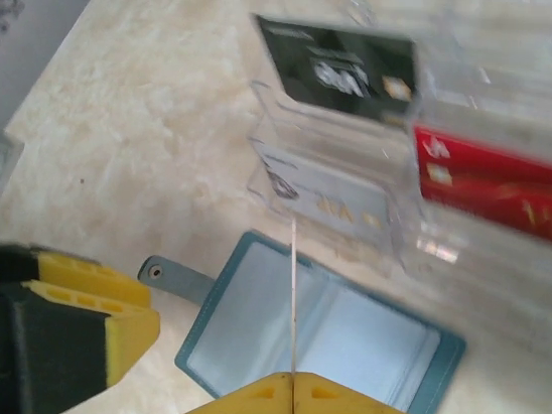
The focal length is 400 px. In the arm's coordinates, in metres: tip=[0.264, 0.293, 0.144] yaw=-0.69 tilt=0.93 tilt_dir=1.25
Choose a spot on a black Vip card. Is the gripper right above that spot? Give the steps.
Black Vip card: at (356, 73)
Where the gripper would land: (402, 401)
Gap right in the image: about 0.009 m (measured in the arm's xy plane; from this camera angle, the point appears left of the landing spot)
Gap up in the image: about 0.143 m
Image right, in the arm's axes = (cos(yaw), sin(yaw)) = (cos(-0.69), sin(-0.69)) = (0.771, -0.637)
Image up, in the arm's axes = (-sin(yaw), cos(yaw)) = (0.637, 0.771)
Move = gap right * image right + gap up * image up = 0.009 * (0.771, -0.637) + 0.143 * (0.637, 0.771) = (0.098, 0.105) m
New position = tip + move = (0.264, 0.293) + (0.098, 0.105) = (0.362, 0.398) m
Distance to move = sqrt(0.098^2 + 0.105^2) = 0.144 m
Lined up (within 0.02 m)? 0.144 >= 0.02, so no
